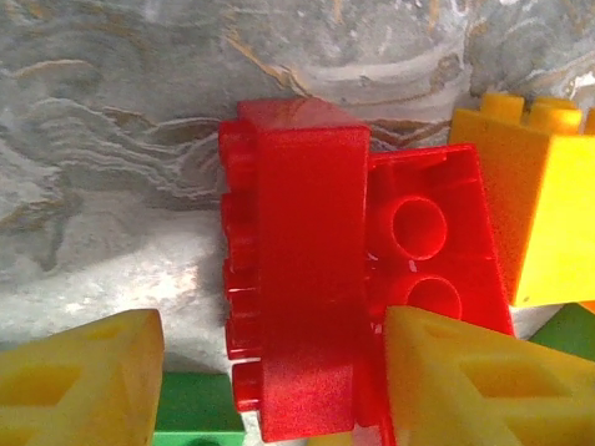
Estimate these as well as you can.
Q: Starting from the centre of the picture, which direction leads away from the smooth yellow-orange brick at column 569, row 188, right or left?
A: left
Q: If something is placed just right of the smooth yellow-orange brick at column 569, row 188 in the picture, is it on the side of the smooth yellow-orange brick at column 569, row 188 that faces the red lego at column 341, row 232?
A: no
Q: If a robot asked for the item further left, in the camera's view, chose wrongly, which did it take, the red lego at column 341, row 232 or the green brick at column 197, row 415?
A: the red lego
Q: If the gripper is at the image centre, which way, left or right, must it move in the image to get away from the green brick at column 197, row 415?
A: right
